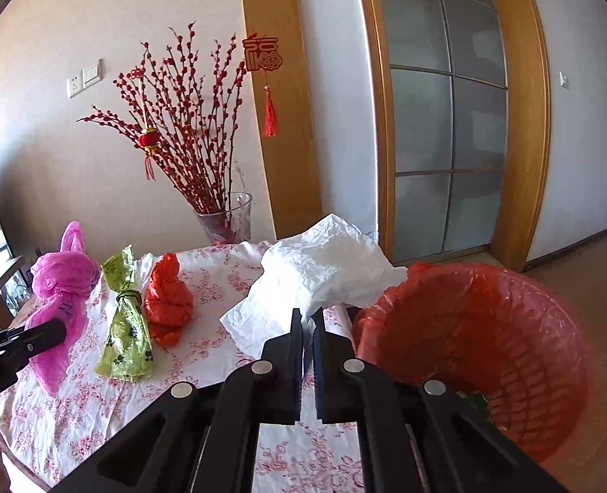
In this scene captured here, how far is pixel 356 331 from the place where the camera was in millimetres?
258

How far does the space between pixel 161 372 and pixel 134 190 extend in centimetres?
74.9

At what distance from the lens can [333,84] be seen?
2.182 feet

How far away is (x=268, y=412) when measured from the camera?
6.4 cm

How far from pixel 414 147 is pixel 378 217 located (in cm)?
49.1

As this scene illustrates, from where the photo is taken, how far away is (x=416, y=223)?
1.288 meters

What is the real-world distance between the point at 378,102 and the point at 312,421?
2.657ft

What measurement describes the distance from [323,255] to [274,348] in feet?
0.215

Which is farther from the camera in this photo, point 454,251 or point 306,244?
point 454,251

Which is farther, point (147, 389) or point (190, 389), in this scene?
point (147, 389)

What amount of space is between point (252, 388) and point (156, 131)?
1.094ft

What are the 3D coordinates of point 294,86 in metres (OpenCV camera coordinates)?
(-0.027, -0.458, 0.644)

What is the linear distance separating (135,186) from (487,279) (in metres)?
0.970

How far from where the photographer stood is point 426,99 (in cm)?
96.7

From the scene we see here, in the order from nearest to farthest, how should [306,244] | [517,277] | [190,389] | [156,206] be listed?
[190,389] → [306,244] → [517,277] → [156,206]

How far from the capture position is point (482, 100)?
3.149 feet

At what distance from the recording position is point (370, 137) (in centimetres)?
75.6

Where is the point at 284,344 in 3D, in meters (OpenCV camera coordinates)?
(-0.007, 0.037, 0.093)

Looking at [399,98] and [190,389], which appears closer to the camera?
[190,389]

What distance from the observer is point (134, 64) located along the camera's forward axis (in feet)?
1.744

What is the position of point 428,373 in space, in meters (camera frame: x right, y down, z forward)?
(0.211, 0.214, 0.365)

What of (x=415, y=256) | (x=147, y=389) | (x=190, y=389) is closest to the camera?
(x=190, y=389)

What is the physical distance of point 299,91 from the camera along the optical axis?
0.652 meters
